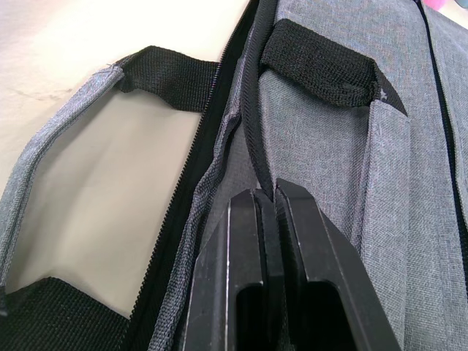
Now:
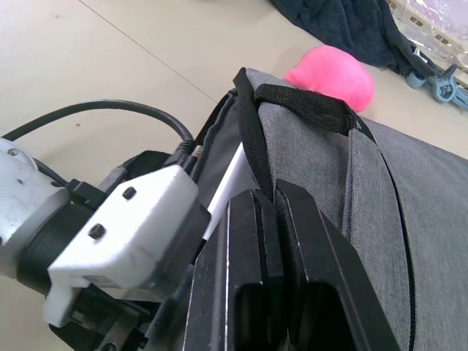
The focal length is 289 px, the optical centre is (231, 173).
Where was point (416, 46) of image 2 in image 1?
out of view
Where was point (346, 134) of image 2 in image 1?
moved
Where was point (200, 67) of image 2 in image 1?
out of view
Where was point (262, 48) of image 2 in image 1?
out of view
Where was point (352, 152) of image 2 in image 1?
moved
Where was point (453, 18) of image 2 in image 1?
out of view
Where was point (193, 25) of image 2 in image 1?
out of view
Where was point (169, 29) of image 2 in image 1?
out of view
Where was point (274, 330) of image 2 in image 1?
on the gripper
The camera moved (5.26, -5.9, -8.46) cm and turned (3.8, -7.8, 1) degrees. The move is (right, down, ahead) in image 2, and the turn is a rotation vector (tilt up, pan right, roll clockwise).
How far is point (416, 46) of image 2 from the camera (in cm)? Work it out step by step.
Same point in image 1: out of view, so can't triangulate
Estimated depth ≈ 39.9 cm
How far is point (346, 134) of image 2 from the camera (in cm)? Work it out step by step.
Same point in image 1: it moved, so can't triangulate
Estimated depth ≈ 12.9 cm
